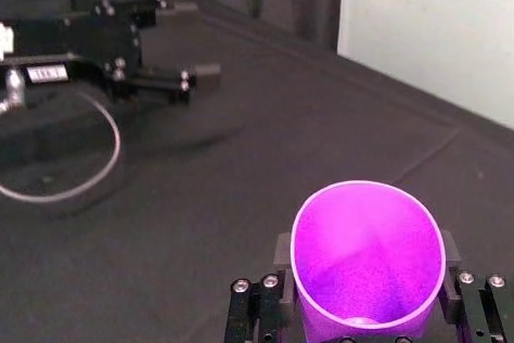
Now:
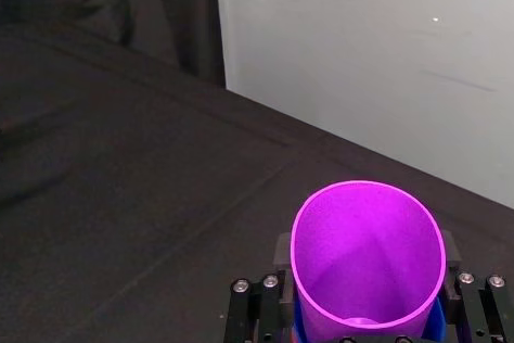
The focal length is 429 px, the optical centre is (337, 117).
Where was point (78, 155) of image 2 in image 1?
[251, 114]
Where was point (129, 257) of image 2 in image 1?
hidden
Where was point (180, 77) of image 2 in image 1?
[326, 54]
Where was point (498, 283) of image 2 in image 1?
on the gripper
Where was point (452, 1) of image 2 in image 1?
out of view
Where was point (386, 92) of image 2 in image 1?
[509, 90]
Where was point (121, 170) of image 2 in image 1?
[295, 132]
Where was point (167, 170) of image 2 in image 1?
[337, 136]
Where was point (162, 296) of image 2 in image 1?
hidden
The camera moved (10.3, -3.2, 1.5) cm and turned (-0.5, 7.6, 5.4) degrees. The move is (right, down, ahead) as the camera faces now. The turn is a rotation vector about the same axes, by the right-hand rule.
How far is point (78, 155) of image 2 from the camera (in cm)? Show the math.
Match in image 1: (251, 114)
Lens distortion: small
Without the rotation = (251, 114) rotated by (0.5, -7.6, -5.4) degrees = (190, 121)
Disparity in x = 190 - 78 = 112 px
Pixels from centre = 190 - 337 = -147 px
Depth = (focal length * move right - pixels from centre * move ahead) / disparity = (429 * 10.3 - (-147) * 1.5) / 112 = (4418.7 - (-220.5)) / 112 = 4639.2 / 112 = 41.4 cm
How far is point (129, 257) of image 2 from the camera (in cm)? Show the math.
Match in image 1: hidden, so can't triangulate
Estimated depth: about 30.8 cm
